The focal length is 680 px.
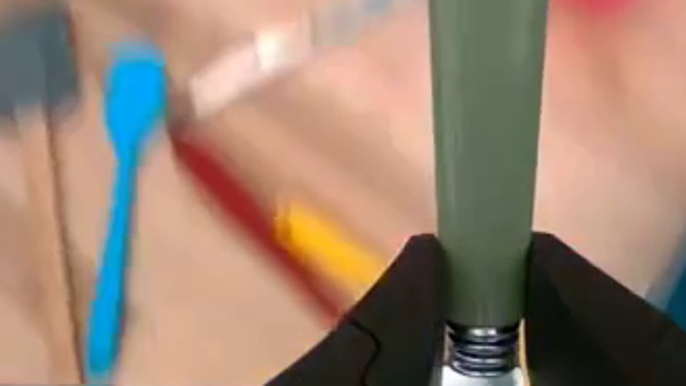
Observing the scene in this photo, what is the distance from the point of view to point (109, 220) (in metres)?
0.44

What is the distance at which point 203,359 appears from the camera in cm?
41.3

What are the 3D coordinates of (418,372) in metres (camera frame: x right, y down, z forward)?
(0.007, 0.017, 0.064)

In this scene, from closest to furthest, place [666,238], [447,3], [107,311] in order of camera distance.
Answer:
[447,3] < [666,238] < [107,311]

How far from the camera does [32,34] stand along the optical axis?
1.549 feet

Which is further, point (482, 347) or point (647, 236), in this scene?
point (647, 236)

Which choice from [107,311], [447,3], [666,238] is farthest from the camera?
[107,311]

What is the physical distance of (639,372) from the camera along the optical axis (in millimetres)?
61

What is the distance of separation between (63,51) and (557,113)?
32.6 centimetres

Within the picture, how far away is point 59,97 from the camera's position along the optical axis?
46.1cm

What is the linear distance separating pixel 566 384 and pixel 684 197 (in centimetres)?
34.4

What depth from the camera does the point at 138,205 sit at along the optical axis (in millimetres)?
439

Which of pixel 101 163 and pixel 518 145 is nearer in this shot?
pixel 518 145

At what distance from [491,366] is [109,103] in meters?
0.40

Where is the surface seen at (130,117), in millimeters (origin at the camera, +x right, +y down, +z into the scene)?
(-134, -49, 447)

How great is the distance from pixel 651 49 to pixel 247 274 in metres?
0.28

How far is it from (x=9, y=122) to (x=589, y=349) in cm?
46.9

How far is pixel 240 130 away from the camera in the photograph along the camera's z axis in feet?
1.43

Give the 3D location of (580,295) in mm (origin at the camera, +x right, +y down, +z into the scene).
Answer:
(29, 12, 79)

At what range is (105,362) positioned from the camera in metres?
0.42

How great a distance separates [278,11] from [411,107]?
0.371 ft

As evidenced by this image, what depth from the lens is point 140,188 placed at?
0.44m
